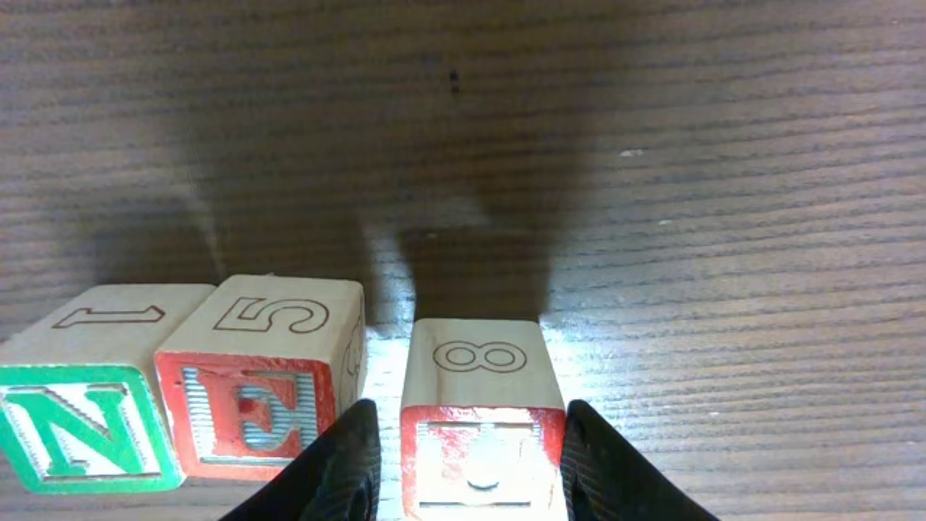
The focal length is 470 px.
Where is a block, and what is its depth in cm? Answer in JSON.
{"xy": [84, 440], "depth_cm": 8.4}
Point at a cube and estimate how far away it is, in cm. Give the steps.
Position in the image: (483, 414)
Endpoints: (401, 418), (565, 418)
Span in the image = 565 - 401 = 164 px
Physical span ≈ 2.9 cm
Depth = focal length * physical span / span in the image = 470 * 2.9 / 164 = 8.3 cm
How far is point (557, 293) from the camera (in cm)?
10.8
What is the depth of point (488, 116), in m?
0.092
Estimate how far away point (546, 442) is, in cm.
8.3
